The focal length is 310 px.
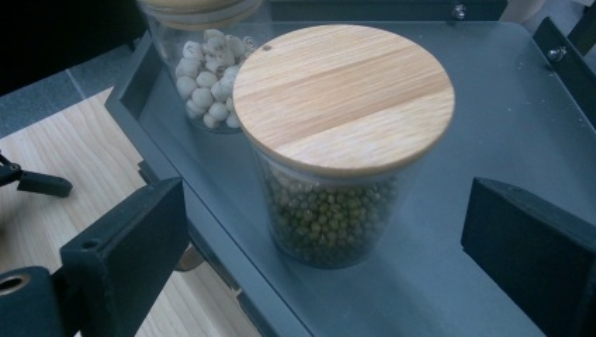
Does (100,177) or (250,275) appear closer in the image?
(250,275)

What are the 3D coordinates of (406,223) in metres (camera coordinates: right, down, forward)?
(0.055, 0.028, 0.154)

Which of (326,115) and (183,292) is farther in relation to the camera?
(183,292)

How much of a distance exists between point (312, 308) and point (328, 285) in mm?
12

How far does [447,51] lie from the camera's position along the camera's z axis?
0.746 ft

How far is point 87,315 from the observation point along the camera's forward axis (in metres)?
0.059

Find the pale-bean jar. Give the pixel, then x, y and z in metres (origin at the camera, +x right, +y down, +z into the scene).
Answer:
(207, 69), at (-0.048, -0.053, 0.163)

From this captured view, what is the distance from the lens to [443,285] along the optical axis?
0.448 ft

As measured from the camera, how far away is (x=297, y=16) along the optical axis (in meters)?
0.251

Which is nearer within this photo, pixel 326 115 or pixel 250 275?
pixel 326 115

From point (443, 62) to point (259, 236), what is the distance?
0.180 m

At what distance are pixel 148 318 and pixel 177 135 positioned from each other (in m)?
0.156

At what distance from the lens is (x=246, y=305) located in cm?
14.1

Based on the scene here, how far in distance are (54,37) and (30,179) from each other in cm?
77.6

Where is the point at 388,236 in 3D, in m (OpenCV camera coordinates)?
(0.045, 0.034, 0.150)

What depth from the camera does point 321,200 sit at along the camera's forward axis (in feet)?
0.308

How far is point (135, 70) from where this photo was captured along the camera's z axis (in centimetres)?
20.4

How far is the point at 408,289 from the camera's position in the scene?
0.136m
